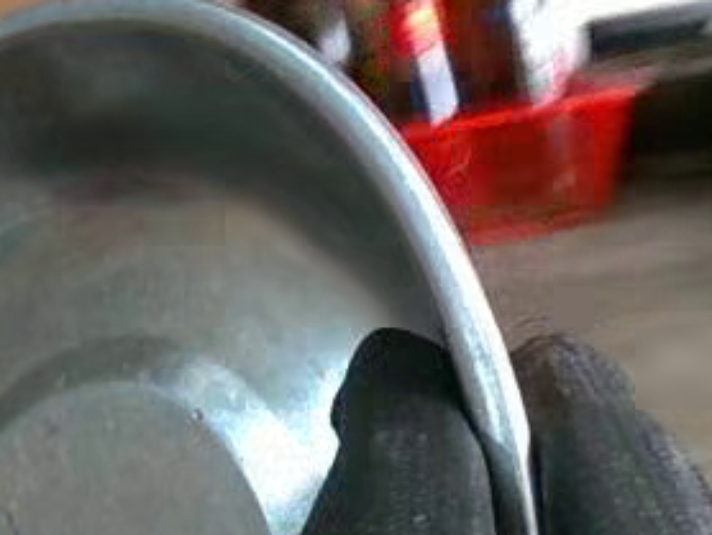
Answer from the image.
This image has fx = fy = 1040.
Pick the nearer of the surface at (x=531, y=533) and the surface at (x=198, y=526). The surface at (x=531, y=533).
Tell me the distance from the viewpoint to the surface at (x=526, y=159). It's 64.0 centimeters away.
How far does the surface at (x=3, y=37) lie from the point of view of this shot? Roughly 14.0 centimeters.
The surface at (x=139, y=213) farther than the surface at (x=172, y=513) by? 2.1 centimeters farther.
